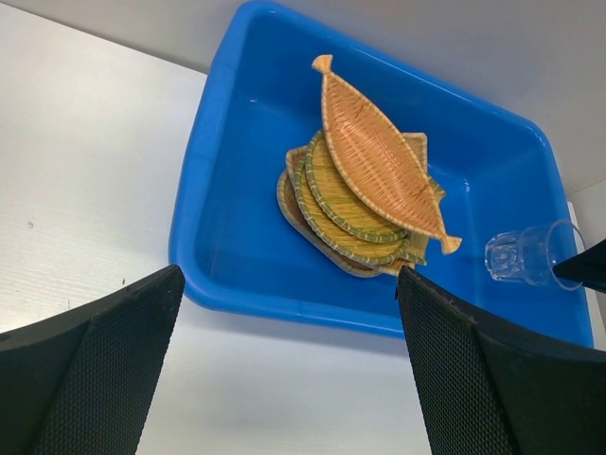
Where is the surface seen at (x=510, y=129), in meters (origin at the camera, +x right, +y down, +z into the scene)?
(0.327, -0.160, 0.581)

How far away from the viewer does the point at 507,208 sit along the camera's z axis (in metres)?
0.601

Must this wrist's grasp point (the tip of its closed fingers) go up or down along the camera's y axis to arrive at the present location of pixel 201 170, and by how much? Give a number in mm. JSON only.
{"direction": "up", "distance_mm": 71}

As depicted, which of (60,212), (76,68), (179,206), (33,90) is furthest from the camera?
(76,68)

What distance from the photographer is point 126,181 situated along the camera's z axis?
448 millimetres

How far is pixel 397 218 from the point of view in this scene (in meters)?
0.467

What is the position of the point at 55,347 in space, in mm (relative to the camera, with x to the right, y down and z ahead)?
(-49, 23, 73)

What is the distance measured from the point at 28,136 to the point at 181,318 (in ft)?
0.891

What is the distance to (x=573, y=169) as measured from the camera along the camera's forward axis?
73.8cm

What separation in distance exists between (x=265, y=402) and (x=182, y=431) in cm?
9.3

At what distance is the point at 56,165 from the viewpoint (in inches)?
16.65

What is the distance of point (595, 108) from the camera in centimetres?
58.6

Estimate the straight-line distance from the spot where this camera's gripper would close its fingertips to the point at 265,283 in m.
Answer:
0.323

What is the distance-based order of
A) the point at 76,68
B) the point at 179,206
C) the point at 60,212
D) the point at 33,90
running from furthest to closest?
the point at 76,68, the point at 33,90, the point at 60,212, the point at 179,206

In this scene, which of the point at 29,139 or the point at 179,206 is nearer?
the point at 179,206

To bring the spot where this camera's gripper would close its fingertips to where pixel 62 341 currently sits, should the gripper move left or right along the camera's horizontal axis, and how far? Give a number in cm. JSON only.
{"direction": "left", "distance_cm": 4.3}

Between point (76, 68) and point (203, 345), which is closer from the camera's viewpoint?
point (203, 345)

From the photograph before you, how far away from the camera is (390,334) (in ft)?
1.171

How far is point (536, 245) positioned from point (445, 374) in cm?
45.8

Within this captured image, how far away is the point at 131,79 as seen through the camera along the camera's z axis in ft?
1.637

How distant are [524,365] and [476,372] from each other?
20 millimetres

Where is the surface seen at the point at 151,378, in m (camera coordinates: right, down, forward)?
(-0.049, 0.048, 0.119)

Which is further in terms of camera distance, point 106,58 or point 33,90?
point 106,58

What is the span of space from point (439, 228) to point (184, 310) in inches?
12.56

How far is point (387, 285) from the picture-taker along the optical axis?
537 mm

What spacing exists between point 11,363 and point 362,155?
47.1cm

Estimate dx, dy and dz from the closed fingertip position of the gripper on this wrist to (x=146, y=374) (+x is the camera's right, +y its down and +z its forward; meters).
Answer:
(-0.043, 0.028, -0.035)
